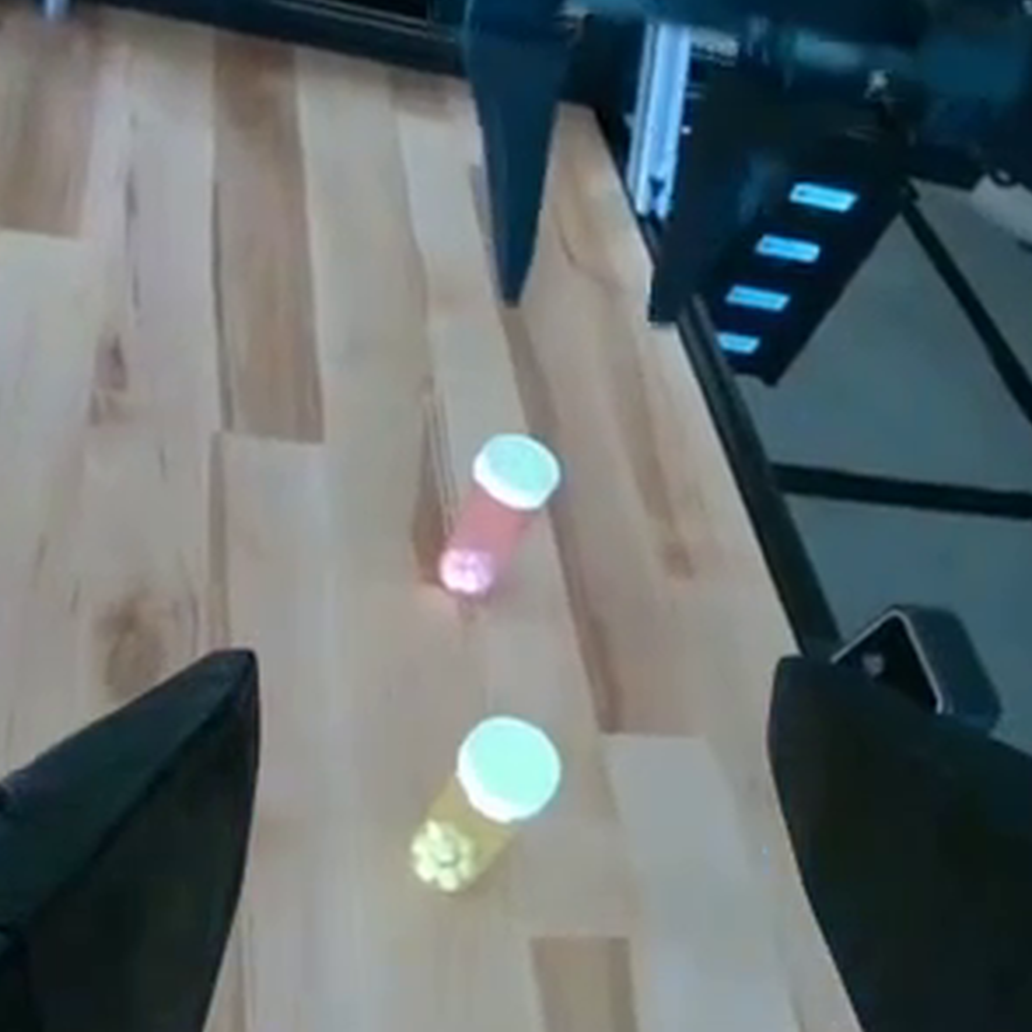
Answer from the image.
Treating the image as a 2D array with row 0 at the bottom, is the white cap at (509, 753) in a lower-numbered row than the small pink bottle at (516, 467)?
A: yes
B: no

A

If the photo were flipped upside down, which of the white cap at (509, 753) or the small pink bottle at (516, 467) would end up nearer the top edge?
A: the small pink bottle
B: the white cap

B

